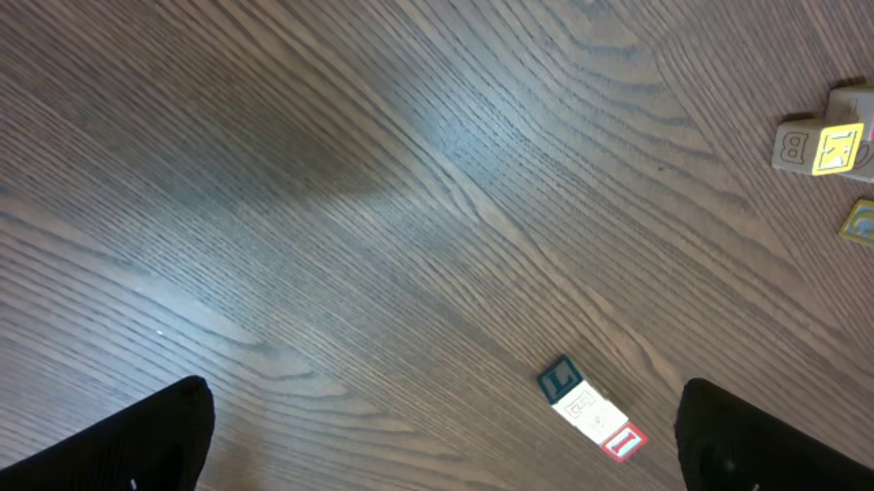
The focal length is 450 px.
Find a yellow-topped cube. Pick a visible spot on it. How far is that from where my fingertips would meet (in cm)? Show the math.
Where the fingertips would meet: at (434, 403), depth ≈ 9.5 cm
Yellow-topped cube: at (814, 145), depth ≈ 26.8 cm
Forward = object depth - fingertip depth = 26.8 - 9.5 = 17.3 cm
Right of the fingertips ≈ 23.1 cm
Down from the fingertips ≈ -9.6 cm
Straight-line distance = √(forward² + right² + down²) = √(17.3² + 23.1² + (-9.6)²) = 30.4 cm
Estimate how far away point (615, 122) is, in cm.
27.0
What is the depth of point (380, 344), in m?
0.297
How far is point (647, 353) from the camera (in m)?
0.345
